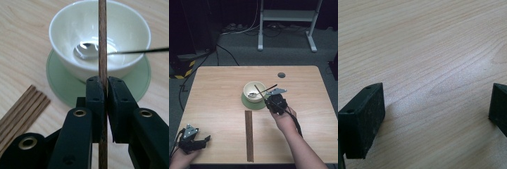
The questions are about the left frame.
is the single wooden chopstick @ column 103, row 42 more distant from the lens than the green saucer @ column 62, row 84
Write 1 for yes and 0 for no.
0
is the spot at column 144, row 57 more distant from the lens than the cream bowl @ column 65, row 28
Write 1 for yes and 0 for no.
1
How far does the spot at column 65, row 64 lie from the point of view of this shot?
Roughly 17.1 cm.
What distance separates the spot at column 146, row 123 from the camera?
The spot at column 146, row 123 sits about 6.4 cm away.
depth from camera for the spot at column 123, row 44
Looks like 22.9 cm.
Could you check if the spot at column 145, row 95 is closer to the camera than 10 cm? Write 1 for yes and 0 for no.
0
